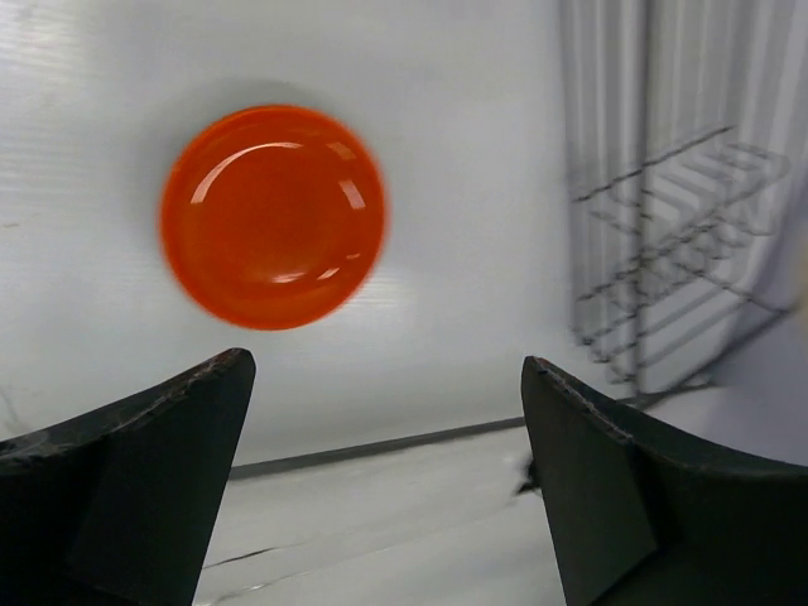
<question>which way to nudge the arm for the orange plate at (273, 213), left or right
Answer in a sentence.</question>
<answer>To reach the orange plate at (273, 213), the hand has to go left.</answer>
<question>Is the gripper going to be short of the orange plate at (273, 213) even after moving 0.1 metres in the direction it points? Return a boolean.</question>
<answer>true</answer>
